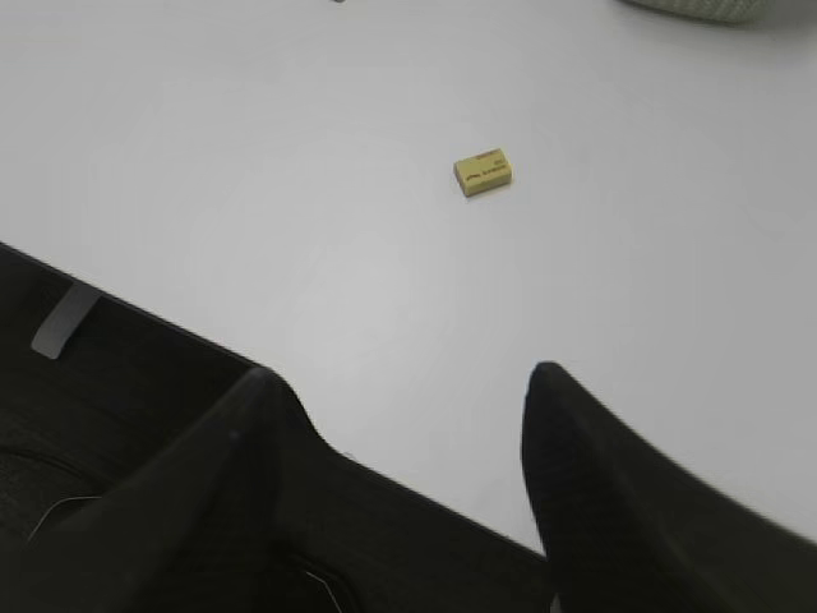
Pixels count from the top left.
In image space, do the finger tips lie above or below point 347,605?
In the frame, the finger tips are above point 347,605.

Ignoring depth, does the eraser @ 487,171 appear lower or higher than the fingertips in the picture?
In the picture, the eraser @ 487,171 appears higher than the fingertips.

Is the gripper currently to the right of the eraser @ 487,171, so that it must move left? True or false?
false

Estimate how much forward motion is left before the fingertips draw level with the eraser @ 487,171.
Around 28.1 centimeters forward.

